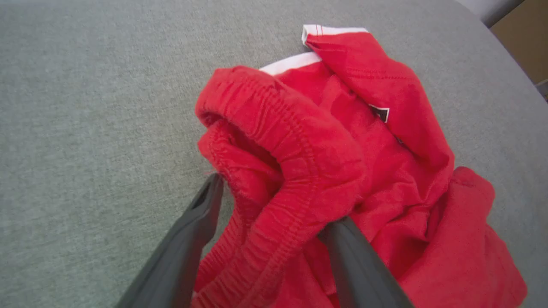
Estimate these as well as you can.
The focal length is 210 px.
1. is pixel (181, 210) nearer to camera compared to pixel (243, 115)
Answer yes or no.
no
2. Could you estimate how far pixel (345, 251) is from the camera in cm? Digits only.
7
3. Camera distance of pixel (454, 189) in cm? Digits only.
15
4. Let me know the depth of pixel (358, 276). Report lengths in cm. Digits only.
6
